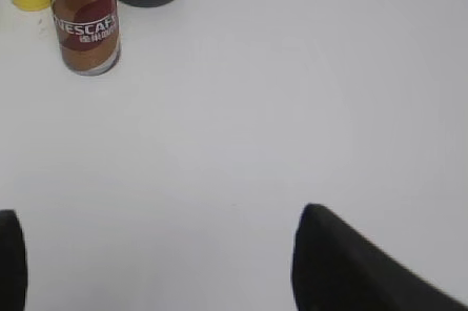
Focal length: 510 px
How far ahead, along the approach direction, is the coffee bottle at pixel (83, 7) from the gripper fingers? 12.9 inches
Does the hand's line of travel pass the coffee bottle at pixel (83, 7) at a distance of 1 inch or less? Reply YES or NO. NO
